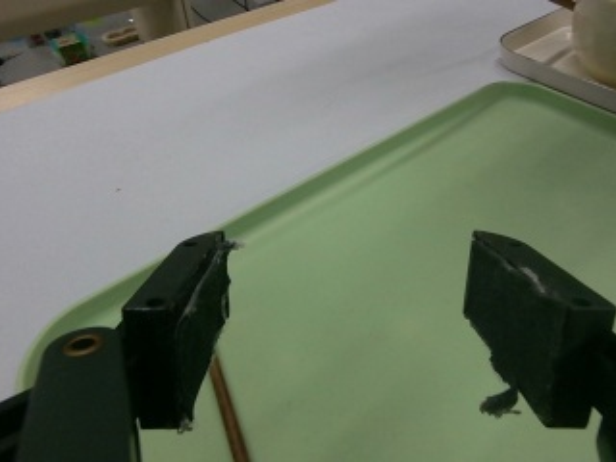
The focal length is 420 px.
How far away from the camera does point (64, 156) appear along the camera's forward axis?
29.6cm

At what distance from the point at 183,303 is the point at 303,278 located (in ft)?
0.47

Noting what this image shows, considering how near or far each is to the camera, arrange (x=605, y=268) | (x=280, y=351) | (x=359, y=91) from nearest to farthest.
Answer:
(x=280, y=351)
(x=605, y=268)
(x=359, y=91)

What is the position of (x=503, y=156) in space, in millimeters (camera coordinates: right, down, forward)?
(132, -50, 279)

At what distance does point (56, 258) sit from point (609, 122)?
1.207ft

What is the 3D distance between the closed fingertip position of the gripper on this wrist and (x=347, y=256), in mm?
112

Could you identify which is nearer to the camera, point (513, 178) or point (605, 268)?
point (605, 268)

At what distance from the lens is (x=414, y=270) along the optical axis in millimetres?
217

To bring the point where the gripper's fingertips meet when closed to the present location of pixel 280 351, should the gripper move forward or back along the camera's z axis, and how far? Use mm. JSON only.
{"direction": "forward", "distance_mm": 75}

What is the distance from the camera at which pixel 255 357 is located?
0.611ft

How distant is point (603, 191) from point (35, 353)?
32.0cm

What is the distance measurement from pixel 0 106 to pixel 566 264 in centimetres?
47.0

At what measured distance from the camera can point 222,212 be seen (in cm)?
25.4

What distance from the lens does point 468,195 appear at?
0.834 ft

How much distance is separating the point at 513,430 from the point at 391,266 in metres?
0.09

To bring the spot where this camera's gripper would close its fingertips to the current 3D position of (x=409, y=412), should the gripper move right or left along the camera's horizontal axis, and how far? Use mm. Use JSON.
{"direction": "right", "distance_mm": 29}

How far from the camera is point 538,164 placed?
27.2 centimetres

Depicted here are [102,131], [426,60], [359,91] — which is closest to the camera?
[102,131]

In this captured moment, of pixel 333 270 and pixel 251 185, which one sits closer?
pixel 333 270

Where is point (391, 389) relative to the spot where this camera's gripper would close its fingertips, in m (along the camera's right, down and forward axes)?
(0.023, 0.060, 0.062)

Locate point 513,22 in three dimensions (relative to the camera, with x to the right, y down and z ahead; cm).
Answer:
(21.8, -22.2, 43.5)

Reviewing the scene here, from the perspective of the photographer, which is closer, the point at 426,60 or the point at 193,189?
the point at 193,189

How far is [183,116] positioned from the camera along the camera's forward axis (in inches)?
12.98

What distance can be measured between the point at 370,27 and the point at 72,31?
6.659 feet

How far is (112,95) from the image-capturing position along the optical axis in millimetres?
355

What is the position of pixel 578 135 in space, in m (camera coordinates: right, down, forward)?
(0.194, -0.068, 0.293)

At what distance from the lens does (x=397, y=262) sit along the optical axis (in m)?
0.22
